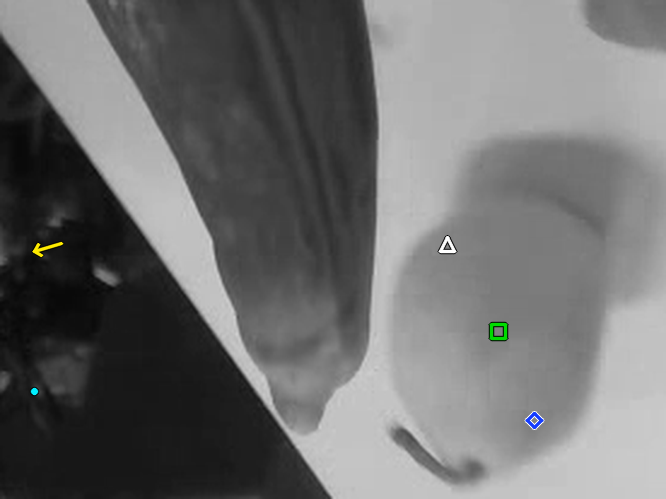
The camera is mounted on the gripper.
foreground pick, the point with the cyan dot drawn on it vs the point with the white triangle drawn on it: point with the white triangle drawn on it
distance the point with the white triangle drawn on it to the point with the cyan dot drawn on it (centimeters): 48.9
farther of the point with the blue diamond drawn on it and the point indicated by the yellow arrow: point indicated by the yellow arrow
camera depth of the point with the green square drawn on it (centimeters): 39.8
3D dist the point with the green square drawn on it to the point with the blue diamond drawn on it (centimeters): 2.7
